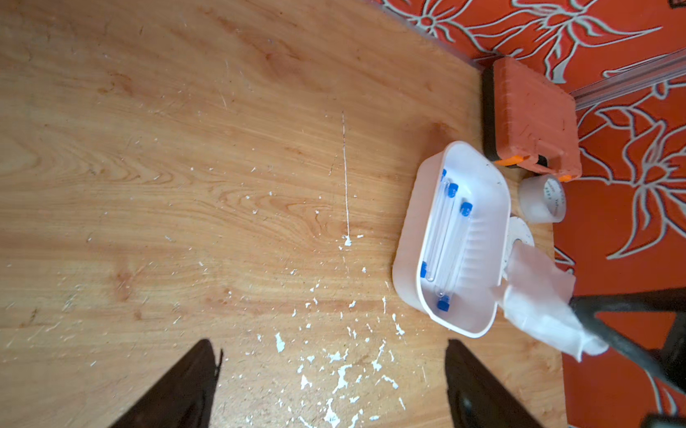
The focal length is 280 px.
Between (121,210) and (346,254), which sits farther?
(346,254)

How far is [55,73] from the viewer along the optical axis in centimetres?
23.7

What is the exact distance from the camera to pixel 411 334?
0.420 metres

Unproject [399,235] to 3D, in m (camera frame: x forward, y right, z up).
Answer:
(0.426, 0.085, -0.029)

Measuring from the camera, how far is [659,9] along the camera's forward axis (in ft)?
1.552

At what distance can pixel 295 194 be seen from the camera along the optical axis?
1.132 feet

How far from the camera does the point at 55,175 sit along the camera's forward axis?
23.3cm

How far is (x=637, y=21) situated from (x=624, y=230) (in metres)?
0.383

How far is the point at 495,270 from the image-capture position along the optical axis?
440 millimetres

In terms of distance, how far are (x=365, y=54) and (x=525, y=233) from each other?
1.498ft

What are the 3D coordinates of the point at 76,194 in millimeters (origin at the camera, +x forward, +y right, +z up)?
(239, -241, 17)

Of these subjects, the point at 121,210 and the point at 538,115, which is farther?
the point at 538,115

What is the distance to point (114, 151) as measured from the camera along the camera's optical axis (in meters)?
0.255

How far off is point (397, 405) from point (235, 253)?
294mm

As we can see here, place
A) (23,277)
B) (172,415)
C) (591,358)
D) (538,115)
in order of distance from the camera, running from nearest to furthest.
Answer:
(172,415), (23,277), (538,115), (591,358)

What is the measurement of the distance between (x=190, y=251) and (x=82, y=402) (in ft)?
0.454

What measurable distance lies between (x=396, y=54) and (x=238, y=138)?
12.03 inches

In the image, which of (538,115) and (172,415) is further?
(538,115)

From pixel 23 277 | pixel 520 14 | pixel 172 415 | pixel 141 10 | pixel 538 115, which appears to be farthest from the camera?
pixel 538 115

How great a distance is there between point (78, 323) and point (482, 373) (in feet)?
1.025

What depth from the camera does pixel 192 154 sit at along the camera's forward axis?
290 mm

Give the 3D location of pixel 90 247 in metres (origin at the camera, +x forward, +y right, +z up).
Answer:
(0.242, -0.228, -0.028)

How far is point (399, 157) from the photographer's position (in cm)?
43.9
